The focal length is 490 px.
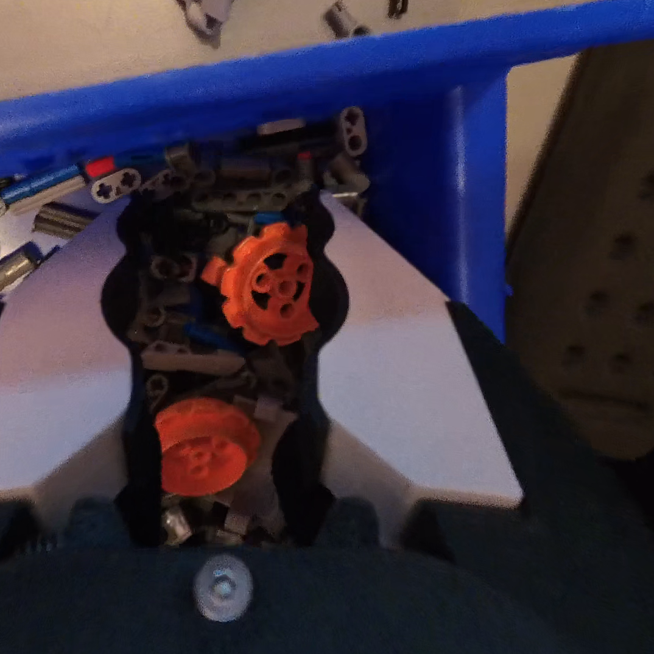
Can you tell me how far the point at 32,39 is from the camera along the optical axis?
113 millimetres

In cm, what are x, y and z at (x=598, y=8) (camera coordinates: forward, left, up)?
(6.2, -3.2, 3.9)

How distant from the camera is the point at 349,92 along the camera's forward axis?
79mm

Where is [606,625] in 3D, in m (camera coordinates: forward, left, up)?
(0.063, -0.026, -0.029)

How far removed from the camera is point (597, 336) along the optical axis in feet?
0.690

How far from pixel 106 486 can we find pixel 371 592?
0.038 meters

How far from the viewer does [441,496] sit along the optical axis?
2.75 inches

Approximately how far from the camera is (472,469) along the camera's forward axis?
73mm

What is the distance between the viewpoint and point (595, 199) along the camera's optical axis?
0.185 meters

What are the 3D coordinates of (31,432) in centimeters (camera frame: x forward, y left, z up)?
(6.5, 4.2, -1.4)

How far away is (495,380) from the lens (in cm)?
8.5

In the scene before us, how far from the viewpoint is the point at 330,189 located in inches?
5.98

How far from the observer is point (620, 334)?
0.700 ft
